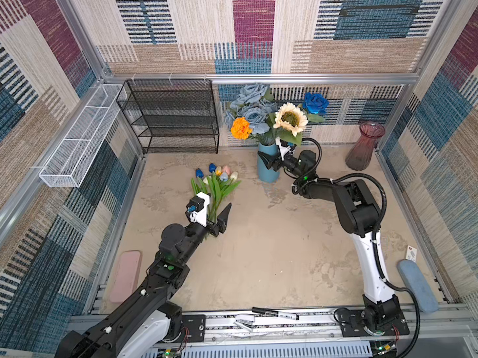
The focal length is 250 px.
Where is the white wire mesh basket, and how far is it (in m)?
(69, 163), 0.718 m
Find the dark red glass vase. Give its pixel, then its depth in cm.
(359, 157), 108.1 cm
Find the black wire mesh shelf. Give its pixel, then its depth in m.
(167, 115), 1.122 m
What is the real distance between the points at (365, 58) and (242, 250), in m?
0.858
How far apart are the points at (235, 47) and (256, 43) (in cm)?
7.7
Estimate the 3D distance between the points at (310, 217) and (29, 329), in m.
0.908
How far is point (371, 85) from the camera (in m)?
1.044
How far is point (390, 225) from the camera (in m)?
0.966
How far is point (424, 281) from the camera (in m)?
0.817
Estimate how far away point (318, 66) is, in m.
0.968
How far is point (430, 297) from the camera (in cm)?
77.8
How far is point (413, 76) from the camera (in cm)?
96.7
